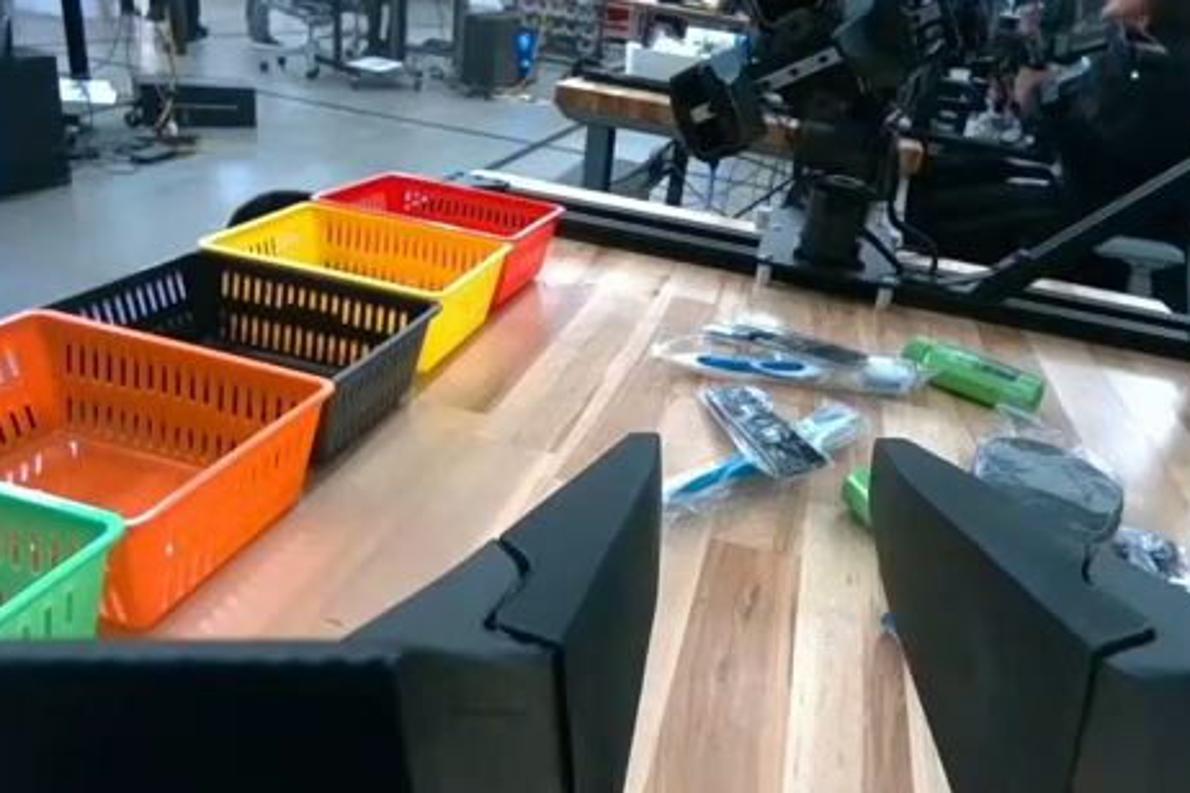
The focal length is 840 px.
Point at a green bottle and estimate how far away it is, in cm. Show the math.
Location: (967, 374)
Endpoints: (903, 350), (1038, 400)
Size in pixels = sqrt((1038 - 903)^2 + (400 - 350)^2) = 144 px
True size ≈ 10.0 cm
Depth = focal length * true size / size in pixels = 840 * 10.0 / 144 = 58.3 cm
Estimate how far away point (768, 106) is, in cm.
57.0
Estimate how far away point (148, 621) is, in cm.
28.9
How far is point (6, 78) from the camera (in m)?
2.988
